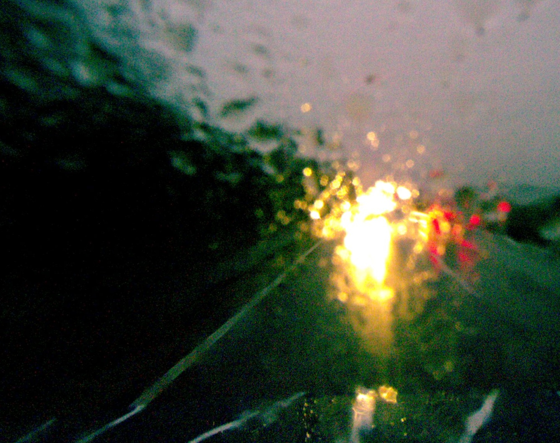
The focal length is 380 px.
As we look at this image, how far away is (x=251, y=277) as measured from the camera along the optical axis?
962 centimetres

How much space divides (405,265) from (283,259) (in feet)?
13.3

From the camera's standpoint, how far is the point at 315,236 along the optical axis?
17788 mm

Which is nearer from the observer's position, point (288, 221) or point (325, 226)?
point (325, 226)

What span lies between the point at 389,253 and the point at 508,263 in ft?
11.0

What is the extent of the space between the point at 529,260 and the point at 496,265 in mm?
1755

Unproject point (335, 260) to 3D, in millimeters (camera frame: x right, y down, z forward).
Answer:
(1490, 1037, 10112)

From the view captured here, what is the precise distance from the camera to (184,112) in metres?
14.8

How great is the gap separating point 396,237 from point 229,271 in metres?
7.12

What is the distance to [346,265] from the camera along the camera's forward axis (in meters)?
9.25

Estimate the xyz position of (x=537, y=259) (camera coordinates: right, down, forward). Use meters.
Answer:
(7.00, 1.08, 9.20)

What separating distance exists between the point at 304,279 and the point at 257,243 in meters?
9.35

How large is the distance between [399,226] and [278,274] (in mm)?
12603

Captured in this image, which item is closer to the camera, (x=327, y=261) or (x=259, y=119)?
(x=327, y=261)

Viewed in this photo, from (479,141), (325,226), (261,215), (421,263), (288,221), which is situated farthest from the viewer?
(288,221)

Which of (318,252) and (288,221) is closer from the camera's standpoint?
(318,252)

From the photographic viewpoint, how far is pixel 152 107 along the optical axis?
12.2m

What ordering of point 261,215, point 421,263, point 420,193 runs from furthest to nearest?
point 261,215 > point 421,263 > point 420,193

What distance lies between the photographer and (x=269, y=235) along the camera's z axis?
19.9m

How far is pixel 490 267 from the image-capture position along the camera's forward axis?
822 cm

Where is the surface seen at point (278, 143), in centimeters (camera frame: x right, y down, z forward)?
(-1, -595, 2968)

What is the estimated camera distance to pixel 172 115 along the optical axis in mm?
12601

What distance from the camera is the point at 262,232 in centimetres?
2062
